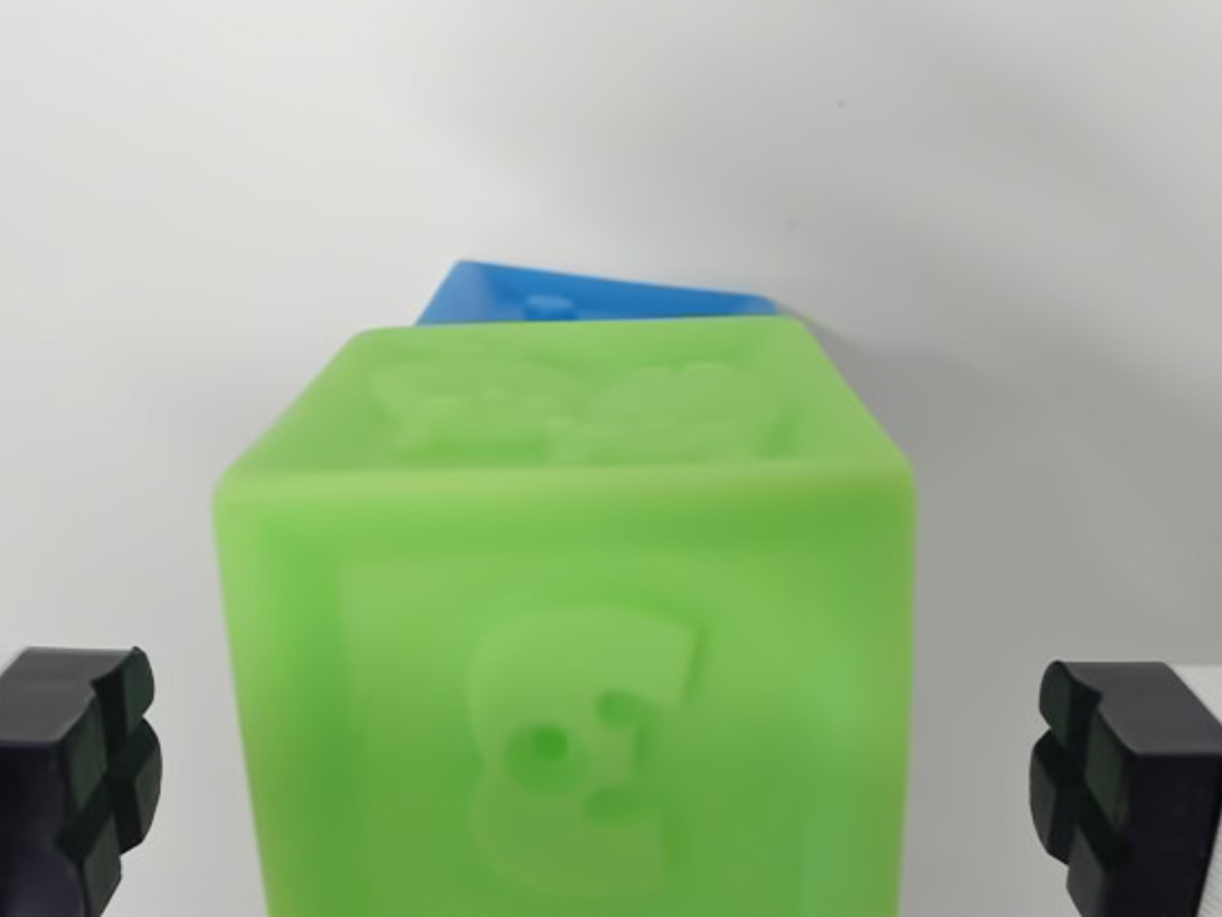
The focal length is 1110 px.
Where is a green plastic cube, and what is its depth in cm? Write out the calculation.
Position in the image: (565, 581)
Edges: (229, 616), (911, 616)
Span in the image = 911 − 229 = 682 px
Real span ≈ 5.5 cm
Depth = focal length × real span ÷ span in the image = 1110 × 5.5 ÷ 682 = 9.0 cm
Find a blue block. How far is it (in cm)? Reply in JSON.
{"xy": [478, 291], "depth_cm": 16.7}
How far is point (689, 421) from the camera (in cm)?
10.1
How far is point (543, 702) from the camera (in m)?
0.093
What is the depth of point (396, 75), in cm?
17.5
